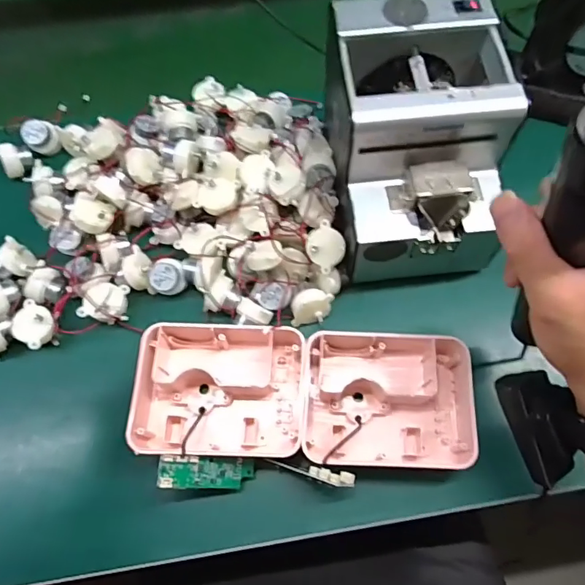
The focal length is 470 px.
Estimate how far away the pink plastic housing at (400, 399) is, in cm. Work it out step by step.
Endpoints: (304, 407), (475, 406)
Physical size: about 13.6 cm
Size in pixels = sqrt((475 - 304)^2 + (407 - 406)^2) = 171 px
Distance = focal length * physical size / size in pixels = 470 * 13.6 / 171 = 37.4 cm
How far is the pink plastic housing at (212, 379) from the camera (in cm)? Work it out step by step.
Endpoints: (130, 399), (305, 399)
Physical size: about 14.0 cm
Size in pixels = 305 - 130 = 175 px
Distance = focal length * physical size / size in pixels = 470 * 14.0 / 175 = 37.6 cm
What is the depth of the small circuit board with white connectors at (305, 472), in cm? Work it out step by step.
Endpoints: (266, 461), (355, 479)
Physical size: about 6.6 cm
Size in pixels = sqrt((355 - 266)^2 + (479 - 461)^2) = 91 px
Distance = focal length * physical size / size in pixels = 470 * 6.6 / 91 = 34.1 cm
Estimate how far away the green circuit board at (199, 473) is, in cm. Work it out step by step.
Endpoints: (157, 472), (253, 475)
Physical size: about 7.1 cm
Size in pixels = sqrt((253 - 157)^2 + (475 - 472)^2) = 96 px
Distance = focal length * physical size / size in pixels = 470 * 7.1 / 96 = 34.8 cm
